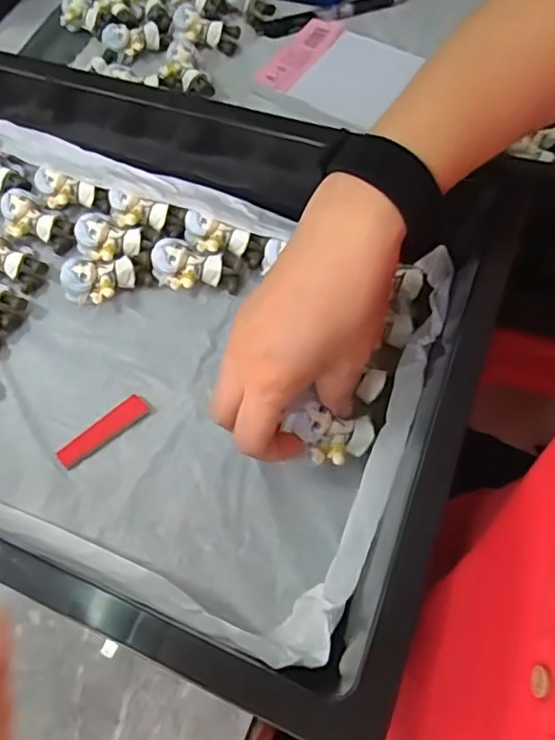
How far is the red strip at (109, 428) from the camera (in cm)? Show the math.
Edges: (59, 463), (146, 400)
True size ≈ 6.8 cm
Size in the image = √((146 - 59)² + (463 - 400)²) = 107 px
Focal length ≈ 590 px
Depth = focal length × true size / size in the image = 590 × 6.8 / 107 = 37.5 cm
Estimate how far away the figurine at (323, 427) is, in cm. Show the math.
Edges: (282, 430), (375, 430)
True size ≈ 5.2 cm
Size in the image = 375 - 282 = 93 px
Depth = focal length × true size / size in the image = 590 × 5.2 / 93 = 33.0 cm
